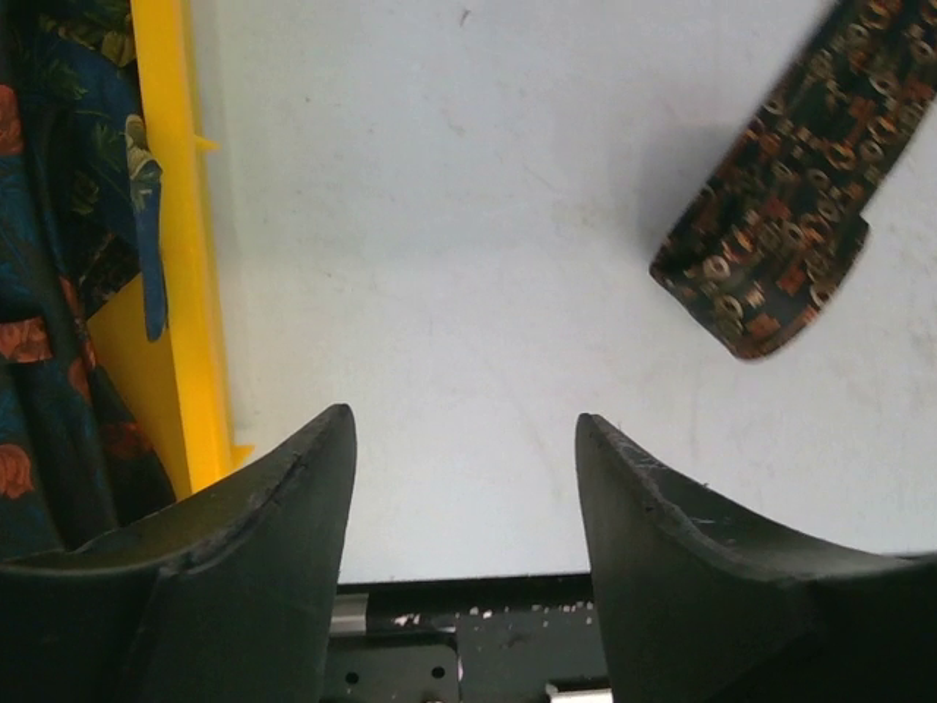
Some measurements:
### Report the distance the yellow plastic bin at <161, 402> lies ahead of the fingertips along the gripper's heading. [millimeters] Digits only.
75

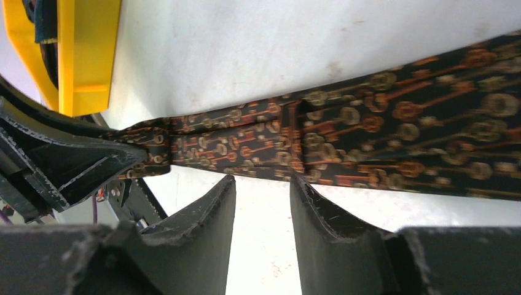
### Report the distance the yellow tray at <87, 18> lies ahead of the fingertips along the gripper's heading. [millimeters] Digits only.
206

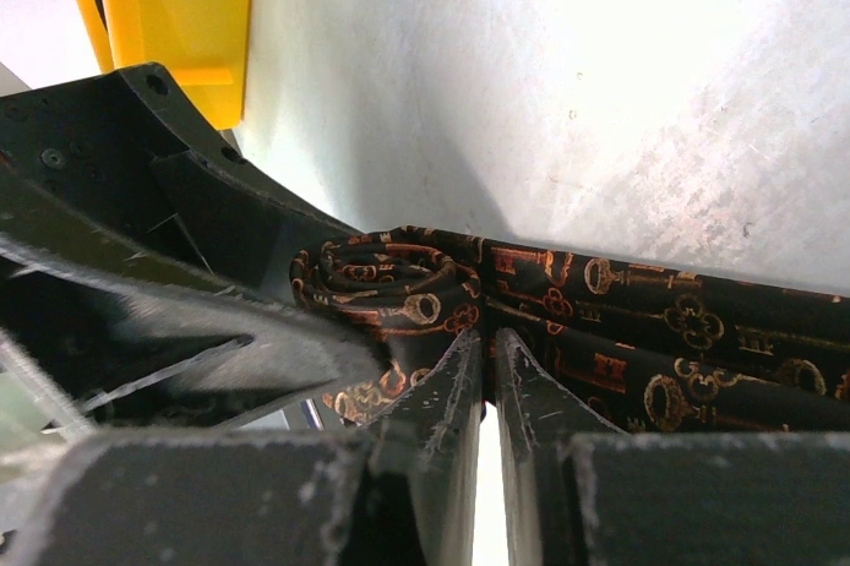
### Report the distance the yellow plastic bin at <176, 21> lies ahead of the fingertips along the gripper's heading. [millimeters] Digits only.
164

